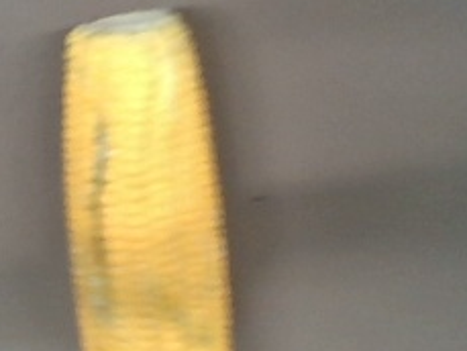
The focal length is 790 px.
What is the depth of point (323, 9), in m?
0.254
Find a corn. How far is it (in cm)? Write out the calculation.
Location: (145, 221)
Opposite edges: (69, 251), (224, 237)
Apparent size = √((224 − 69)² + (251 − 237)²) = 156 px
Actual size ≈ 4.8 cm
Distance = focal length × actual size / apparent size = 790 × 4.8 / 156 = 24.3 cm
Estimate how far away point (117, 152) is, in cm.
22.9
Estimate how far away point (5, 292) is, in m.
0.293
